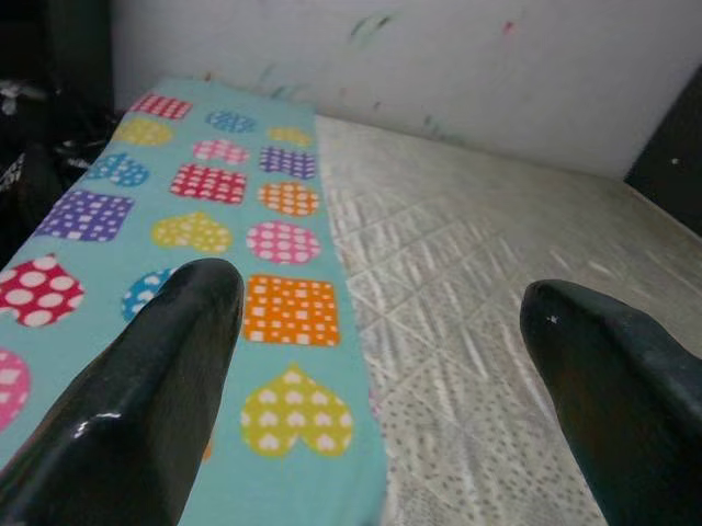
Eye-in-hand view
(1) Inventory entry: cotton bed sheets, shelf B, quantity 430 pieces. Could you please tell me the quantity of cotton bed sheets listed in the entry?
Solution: 430 pieces
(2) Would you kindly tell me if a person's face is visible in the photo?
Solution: No, there isn't one.
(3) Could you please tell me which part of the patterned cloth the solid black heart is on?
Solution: There's no black heart; the hearts are colourful and dotted.
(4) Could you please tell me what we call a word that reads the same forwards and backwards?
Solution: A palindrome
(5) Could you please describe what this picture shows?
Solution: Between two dark, glossy gripper fingers, a turquoise cloth with colourful patterned shapes lies beside a pale quilted surface, with a marked whitish wall behind.
(6) Please identify which of the cloth near (219, 208) and the spot at (190, 155) is nearest the camera.
Solution: The cloth near (219, 208).
(7) Need the farther of the spot at (361, 204) and the spot at (196, 283) from the camera.
Solution: The spot at (361, 204).
